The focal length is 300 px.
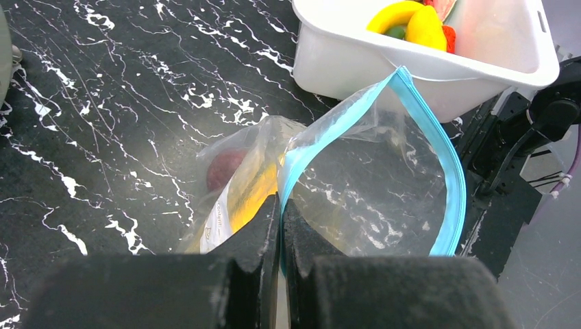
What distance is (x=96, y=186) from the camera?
0.34 metres

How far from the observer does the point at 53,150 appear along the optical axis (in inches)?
13.58

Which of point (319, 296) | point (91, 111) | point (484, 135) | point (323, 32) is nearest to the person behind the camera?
point (319, 296)

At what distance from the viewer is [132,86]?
0.39 m

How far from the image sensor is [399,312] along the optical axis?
30mm

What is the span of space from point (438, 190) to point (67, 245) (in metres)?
0.46

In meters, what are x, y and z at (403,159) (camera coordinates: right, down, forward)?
(0.171, -0.011, 0.425)

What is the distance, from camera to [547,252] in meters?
0.41

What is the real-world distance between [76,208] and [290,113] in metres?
0.28

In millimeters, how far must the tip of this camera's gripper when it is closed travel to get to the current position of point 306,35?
243

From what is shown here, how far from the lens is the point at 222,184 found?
14.44 inches

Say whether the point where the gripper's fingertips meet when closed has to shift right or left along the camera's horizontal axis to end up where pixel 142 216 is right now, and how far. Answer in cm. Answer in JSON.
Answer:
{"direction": "left", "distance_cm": 16.1}

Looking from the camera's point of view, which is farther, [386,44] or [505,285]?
[505,285]

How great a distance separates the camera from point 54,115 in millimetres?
361

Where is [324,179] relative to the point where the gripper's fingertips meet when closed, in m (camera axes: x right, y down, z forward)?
(0.054, -0.002, 0.242)

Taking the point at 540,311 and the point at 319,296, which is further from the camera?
the point at 540,311

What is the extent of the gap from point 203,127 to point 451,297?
0.39 meters

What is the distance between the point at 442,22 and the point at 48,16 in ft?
2.06

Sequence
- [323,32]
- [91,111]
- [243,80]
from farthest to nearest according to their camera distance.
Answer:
1. [243,80]
2. [91,111]
3. [323,32]

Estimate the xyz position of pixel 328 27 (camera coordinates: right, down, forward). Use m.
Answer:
(0.044, -0.141, 0.298)

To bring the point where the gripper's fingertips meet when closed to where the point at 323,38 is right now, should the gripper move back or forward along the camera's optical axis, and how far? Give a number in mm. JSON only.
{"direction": "forward", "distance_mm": 168}

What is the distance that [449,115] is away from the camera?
42.4 centimetres

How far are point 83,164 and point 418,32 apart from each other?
0.51 meters

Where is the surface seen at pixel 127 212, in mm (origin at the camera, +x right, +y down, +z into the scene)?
(-179, 52, 334)

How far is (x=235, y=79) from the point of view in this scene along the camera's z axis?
42.6cm

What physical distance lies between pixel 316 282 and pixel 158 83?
42.9 cm

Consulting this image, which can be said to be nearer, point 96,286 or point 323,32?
point 96,286
